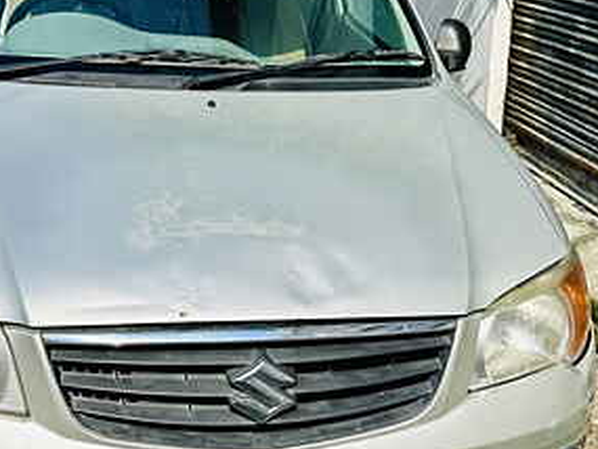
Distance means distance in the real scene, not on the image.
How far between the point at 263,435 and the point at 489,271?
2.01ft

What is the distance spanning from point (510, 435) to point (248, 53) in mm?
1503

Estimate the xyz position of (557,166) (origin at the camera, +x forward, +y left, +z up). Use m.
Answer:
(5.17, -1.41, 0.32)

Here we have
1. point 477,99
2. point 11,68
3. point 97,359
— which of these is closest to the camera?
point 97,359

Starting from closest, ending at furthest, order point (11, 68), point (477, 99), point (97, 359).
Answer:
point (97, 359) < point (11, 68) < point (477, 99)

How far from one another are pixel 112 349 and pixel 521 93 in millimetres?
4182

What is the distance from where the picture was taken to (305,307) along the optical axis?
1.85m

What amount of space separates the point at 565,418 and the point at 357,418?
1.60 ft

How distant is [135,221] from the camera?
1.99 metres

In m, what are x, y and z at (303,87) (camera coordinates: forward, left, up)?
(2.71, -0.01, 0.40)

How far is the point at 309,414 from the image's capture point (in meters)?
1.88

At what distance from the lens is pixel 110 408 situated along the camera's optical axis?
1.81 meters

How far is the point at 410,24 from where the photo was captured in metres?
3.15

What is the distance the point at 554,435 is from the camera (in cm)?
206

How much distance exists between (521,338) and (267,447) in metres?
0.62

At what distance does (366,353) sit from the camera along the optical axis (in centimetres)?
190

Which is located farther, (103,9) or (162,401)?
(103,9)

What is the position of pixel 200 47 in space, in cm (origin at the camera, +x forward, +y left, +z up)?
(289, 31, 55)

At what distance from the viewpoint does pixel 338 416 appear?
1.90 meters

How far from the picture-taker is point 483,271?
2.05m

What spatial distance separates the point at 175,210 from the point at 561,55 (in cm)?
354

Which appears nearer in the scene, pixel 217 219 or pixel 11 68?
pixel 217 219
